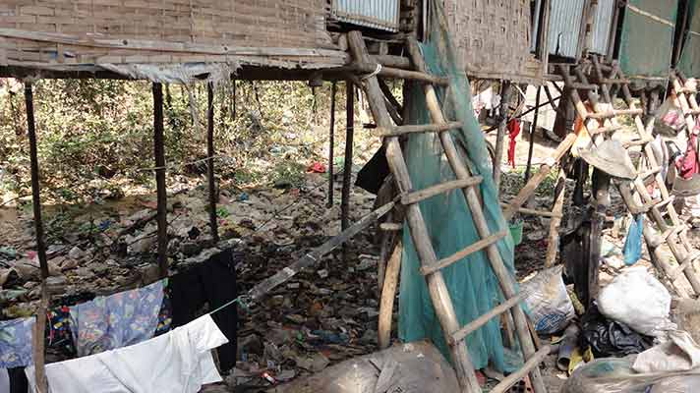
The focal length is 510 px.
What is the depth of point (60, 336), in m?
3.293
